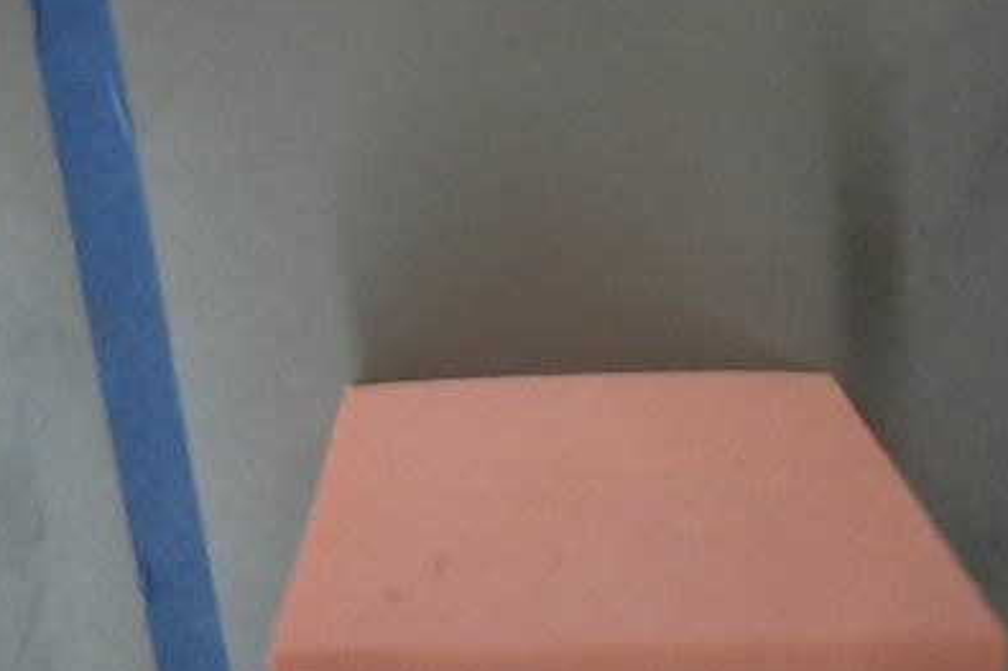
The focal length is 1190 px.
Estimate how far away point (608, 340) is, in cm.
15.2
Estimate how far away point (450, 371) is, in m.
0.15
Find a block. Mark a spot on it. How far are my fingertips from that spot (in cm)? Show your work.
Where the fingertips would meet: at (593, 645), depth ≈ 16.0 cm
Block: at (667, 598), depth ≈ 10.5 cm
Ahead = object depth - fingertip depth = 10.5 - 16.0 = -5.5 cm
Right of the fingertips ≈ 0.2 cm
Down from the fingertips ≈ -2.4 cm
Distance = sqrt(ahead^2 + right^2 + down^2) = sqrt((-5.5)^2 + 0.2^2 + (-2.4)^2) = 6.0 cm
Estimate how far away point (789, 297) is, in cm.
15.0
